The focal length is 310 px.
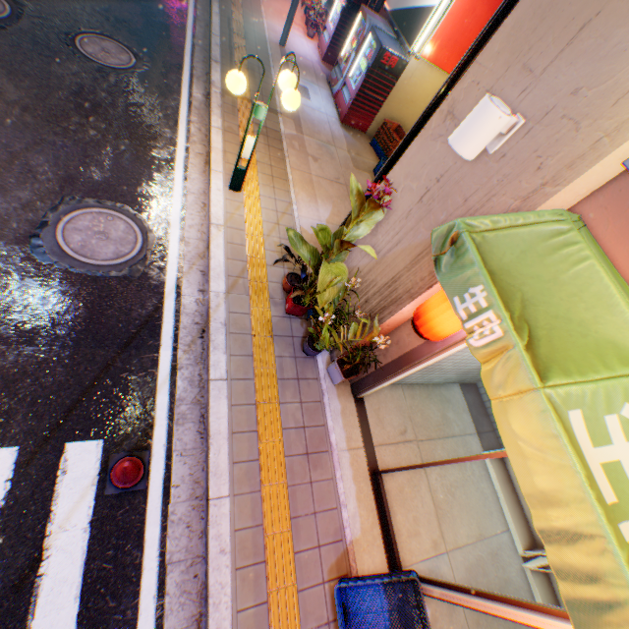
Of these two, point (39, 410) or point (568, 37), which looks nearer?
point (568, 37)

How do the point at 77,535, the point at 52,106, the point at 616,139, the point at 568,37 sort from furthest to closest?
the point at 52,106 → the point at 77,535 → the point at 568,37 → the point at 616,139

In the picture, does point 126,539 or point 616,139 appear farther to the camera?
point 126,539

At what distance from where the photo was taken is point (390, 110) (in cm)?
916

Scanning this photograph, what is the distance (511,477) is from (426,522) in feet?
6.93

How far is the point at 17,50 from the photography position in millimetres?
5602

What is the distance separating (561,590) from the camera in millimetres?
1543

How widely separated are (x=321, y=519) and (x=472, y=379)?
12.9ft

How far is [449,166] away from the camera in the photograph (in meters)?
3.31

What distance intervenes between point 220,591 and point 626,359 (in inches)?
158

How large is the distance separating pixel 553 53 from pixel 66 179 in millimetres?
6172

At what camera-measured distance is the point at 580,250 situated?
87.4 inches

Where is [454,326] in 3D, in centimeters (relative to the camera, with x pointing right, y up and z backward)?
(138, -12, -311)

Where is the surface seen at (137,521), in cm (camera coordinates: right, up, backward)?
(-188, -219, -333)

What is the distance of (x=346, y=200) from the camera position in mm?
7562

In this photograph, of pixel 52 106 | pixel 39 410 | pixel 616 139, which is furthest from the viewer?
pixel 52 106

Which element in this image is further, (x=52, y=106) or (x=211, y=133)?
(x=211, y=133)

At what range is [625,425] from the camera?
5.65 feet

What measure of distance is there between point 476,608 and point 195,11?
1411 centimetres

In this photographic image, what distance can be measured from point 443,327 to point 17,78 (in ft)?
25.8

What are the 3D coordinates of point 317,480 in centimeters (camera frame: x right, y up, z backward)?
(5, -218, -414)

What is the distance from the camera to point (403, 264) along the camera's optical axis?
150 inches

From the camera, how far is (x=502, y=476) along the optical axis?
216 inches
